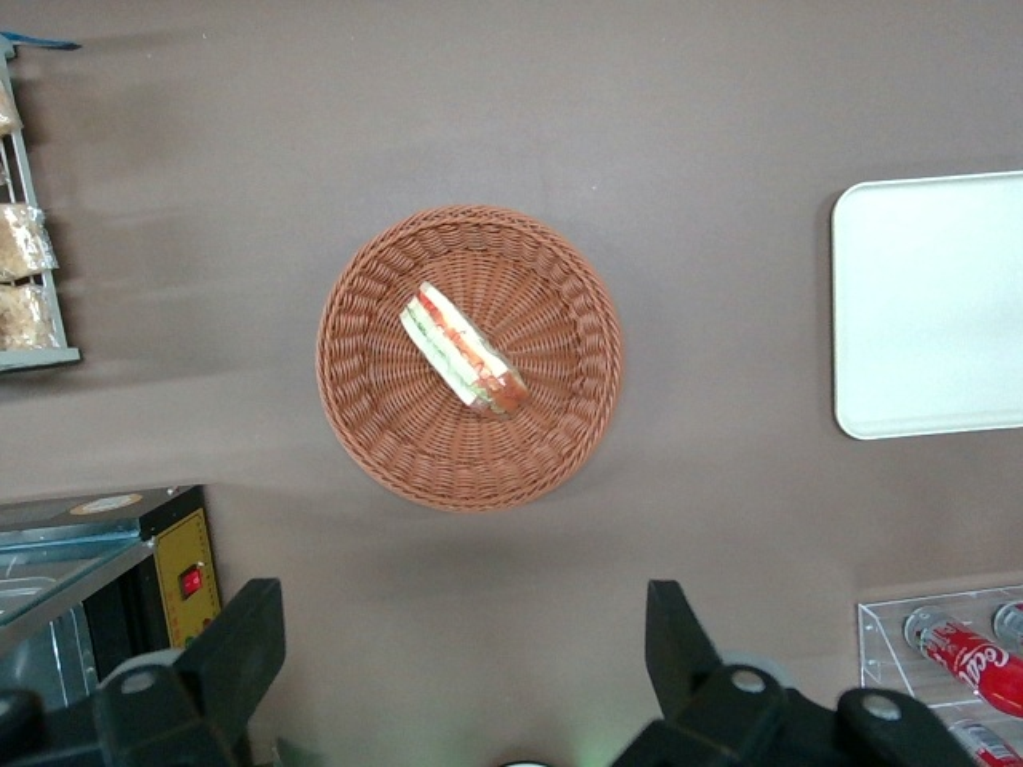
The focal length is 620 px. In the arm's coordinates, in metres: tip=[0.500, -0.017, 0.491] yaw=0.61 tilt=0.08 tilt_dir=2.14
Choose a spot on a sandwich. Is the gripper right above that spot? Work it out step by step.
Sandwich: at (464, 352)
Where the gripper would land: (498, 412)
Offset right in the image ≈ -0.029 m
Offset up in the image ≈ 0.054 m
Image right, in the arm's axes = (cos(yaw), sin(yaw)) = (cos(0.61), sin(0.61)) = (0.820, 0.573)
Image up, in the arm's axes = (-sin(yaw), cos(yaw)) = (-0.573, 0.820)
Move = offset right * image right + offset up * image up = -0.029 * (0.820, 0.573) + 0.054 * (-0.573, 0.820) = (-0.055, 0.028) m
New position = tip + move = (0.500, -0.017) + (-0.055, 0.028) = (0.445, 0.011) m
Distance to move = sqrt((-0.055)^2 + 0.028^2) = 0.062 m
Lined up (within 0.02 m)? 0.062 >= 0.02, so no
